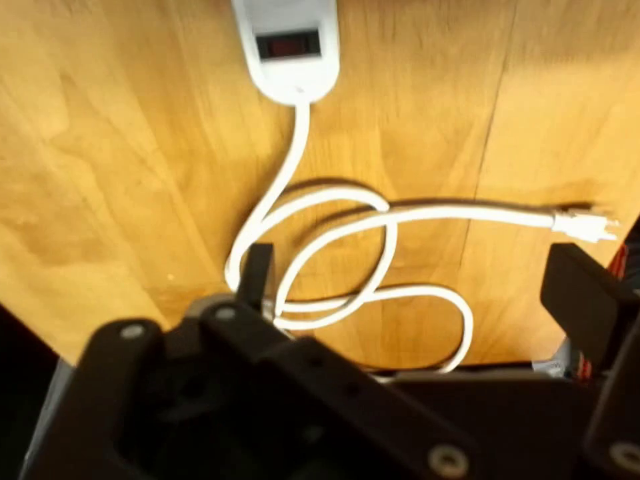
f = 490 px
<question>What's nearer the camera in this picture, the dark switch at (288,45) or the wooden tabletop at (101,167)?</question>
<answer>dark switch</answer>
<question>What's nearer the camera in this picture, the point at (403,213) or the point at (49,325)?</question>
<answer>point at (403,213)</answer>
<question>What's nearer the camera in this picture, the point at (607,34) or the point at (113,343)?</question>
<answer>point at (113,343)</answer>
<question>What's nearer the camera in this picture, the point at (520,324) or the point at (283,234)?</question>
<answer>point at (283,234)</answer>
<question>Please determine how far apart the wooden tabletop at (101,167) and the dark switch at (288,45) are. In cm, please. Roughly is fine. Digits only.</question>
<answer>18</answer>
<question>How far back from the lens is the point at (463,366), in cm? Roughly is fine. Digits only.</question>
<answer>64</answer>
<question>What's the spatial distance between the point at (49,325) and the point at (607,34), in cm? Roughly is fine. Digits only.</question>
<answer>55</answer>
